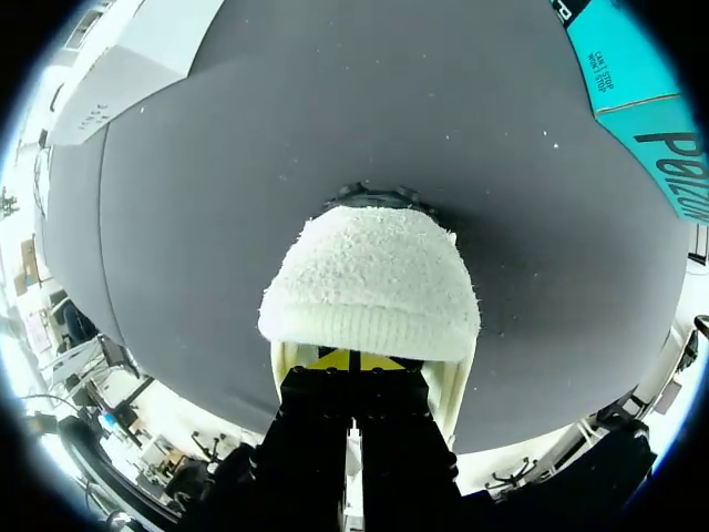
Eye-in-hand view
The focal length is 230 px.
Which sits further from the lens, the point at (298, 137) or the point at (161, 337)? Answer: The point at (161, 337).
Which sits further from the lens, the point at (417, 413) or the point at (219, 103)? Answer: The point at (219, 103).
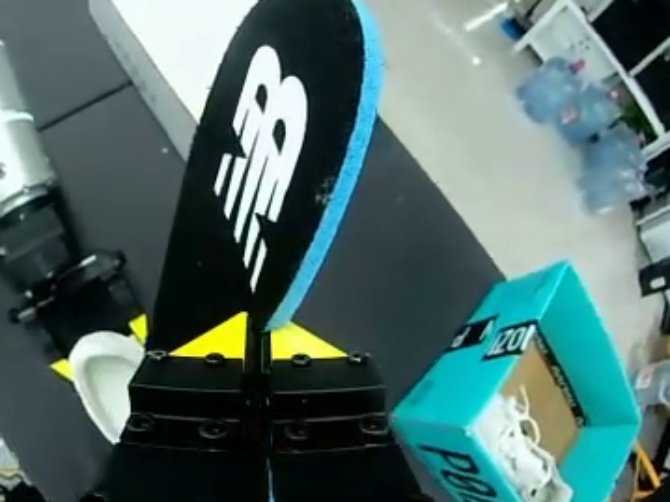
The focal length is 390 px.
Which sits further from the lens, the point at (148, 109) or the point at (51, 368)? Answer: The point at (148, 109).
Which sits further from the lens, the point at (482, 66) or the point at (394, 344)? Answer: The point at (482, 66).
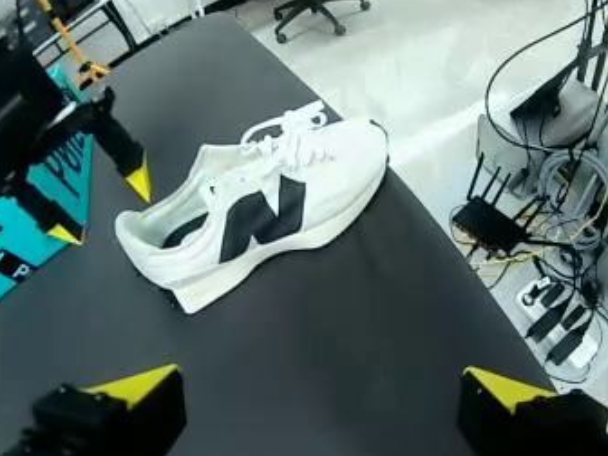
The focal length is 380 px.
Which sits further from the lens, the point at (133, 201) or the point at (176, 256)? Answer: The point at (133, 201).
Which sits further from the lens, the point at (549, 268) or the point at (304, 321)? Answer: The point at (549, 268).
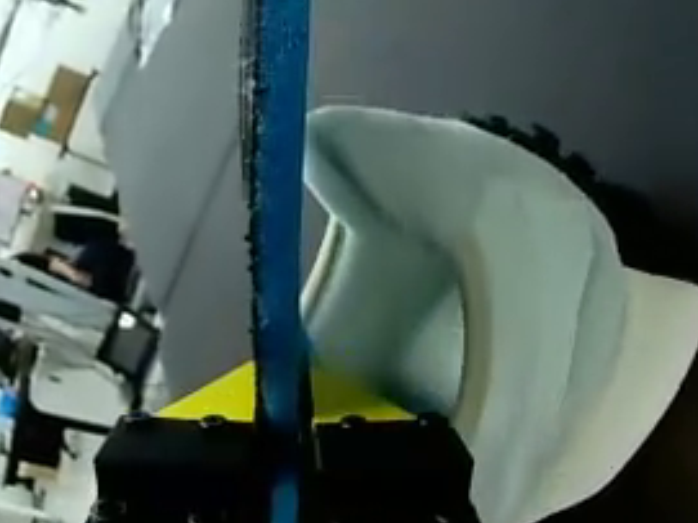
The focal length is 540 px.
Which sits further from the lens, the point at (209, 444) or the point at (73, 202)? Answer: The point at (73, 202).
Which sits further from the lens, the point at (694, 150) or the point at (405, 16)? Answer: The point at (405, 16).
